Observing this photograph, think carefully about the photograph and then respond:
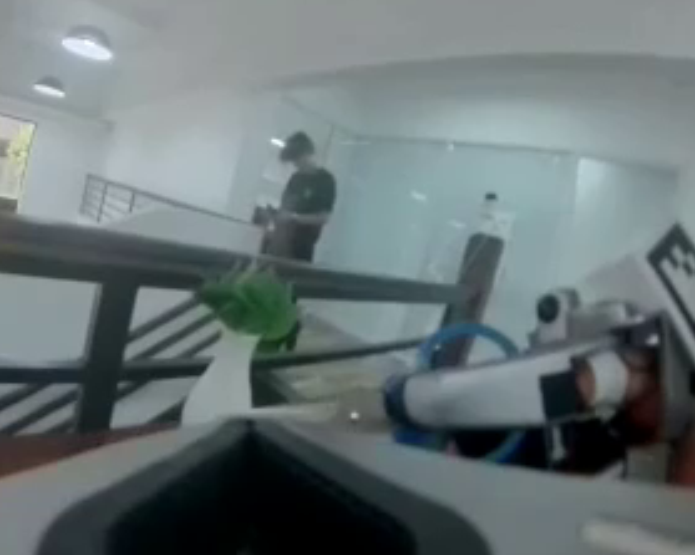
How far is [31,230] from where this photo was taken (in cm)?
37.2

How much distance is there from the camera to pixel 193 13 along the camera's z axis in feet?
12.309

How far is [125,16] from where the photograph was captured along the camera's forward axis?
3.721m

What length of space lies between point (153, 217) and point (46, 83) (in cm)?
472.1

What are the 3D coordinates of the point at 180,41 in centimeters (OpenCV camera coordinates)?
(-194.0, -298.6, 382.0)

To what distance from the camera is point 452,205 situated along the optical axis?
4153 millimetres

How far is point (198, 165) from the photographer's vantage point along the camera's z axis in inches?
148.94

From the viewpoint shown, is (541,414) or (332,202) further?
(332,202)

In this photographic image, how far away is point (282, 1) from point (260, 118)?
1158 millimetres

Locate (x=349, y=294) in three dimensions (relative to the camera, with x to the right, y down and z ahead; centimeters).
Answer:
(0.7, 4.5, 99.6)

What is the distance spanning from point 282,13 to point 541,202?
3.004 metres

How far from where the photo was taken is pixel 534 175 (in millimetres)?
3728

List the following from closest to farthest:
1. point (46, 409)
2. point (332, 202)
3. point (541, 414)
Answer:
point (541, 414) → point (46, 409) → point (332, 202)

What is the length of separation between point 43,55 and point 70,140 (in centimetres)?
152.6

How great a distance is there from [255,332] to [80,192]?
6.690 m

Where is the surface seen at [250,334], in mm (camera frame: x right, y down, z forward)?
(-134, 83, 522)

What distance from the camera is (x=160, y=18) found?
13.036 ft

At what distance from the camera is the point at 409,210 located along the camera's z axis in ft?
14.489

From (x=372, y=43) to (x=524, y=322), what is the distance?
2.879 m

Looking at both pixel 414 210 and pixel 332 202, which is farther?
pixel 414 210

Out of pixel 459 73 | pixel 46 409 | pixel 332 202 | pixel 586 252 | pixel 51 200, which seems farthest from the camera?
pixel 51 200

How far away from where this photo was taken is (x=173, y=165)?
13.389ft
